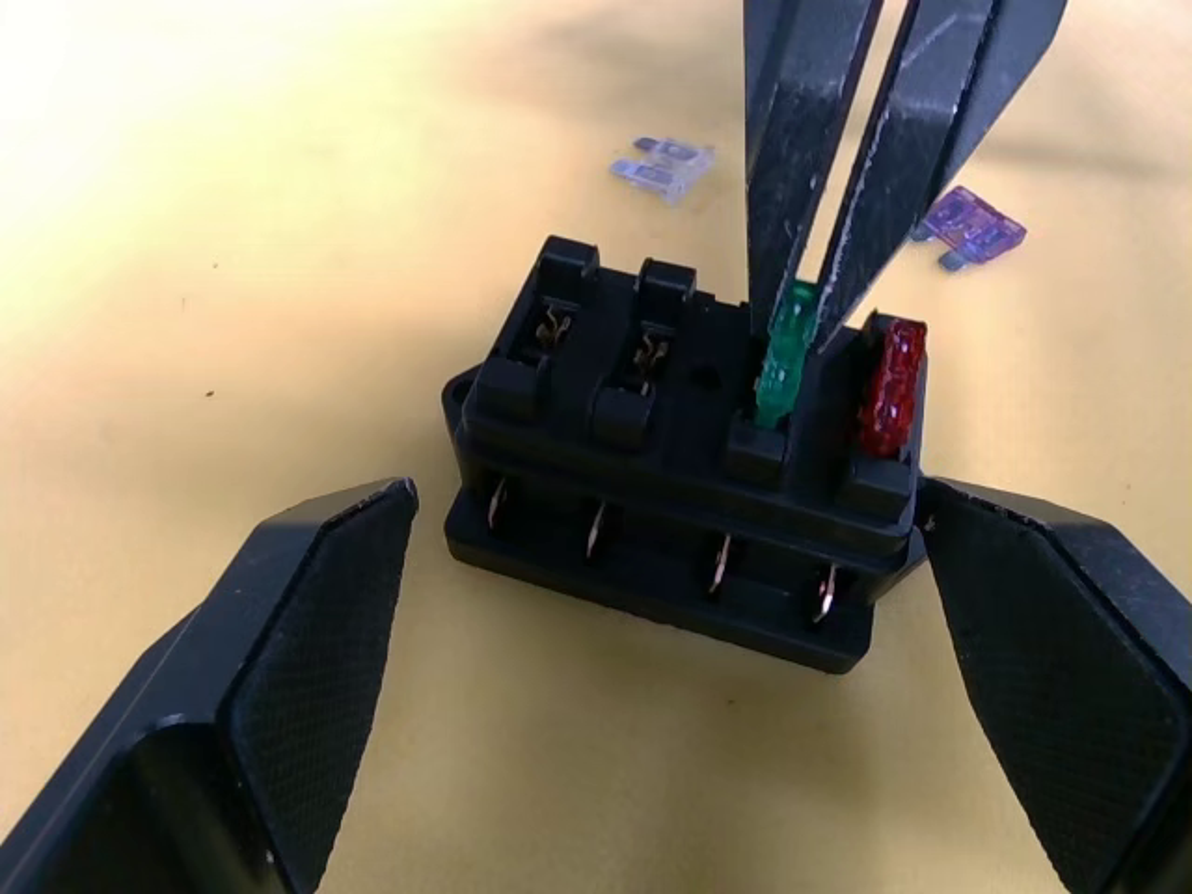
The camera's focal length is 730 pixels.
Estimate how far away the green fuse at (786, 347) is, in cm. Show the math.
True span: about 2.1 cm
Opposite edges: (767, 428), (803, 281)
Span in the image = sqrt((803 - 767)^2 + (428 - 281)^2) = 151 px
Distance = focal length * true span / span in the image = 730 * 2.1 / 151 = 10.2 cm
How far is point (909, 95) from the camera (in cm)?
7.9
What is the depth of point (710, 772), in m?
0.102
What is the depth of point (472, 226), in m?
0.161
